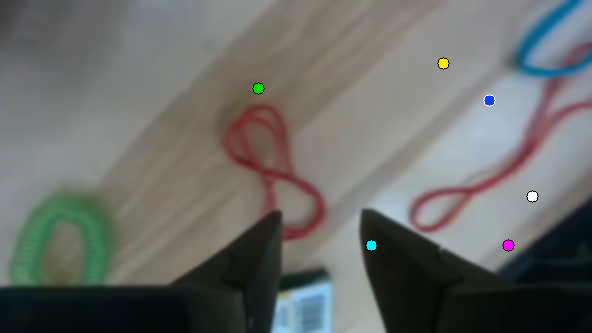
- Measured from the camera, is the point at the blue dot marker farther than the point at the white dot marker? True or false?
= false
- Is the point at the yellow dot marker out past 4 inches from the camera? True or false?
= true
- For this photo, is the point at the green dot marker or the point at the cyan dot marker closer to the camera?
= point at the cyan dot marker
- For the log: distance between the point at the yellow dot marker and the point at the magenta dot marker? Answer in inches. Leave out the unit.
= 6.0
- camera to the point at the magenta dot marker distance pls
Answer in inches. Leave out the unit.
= 8.5
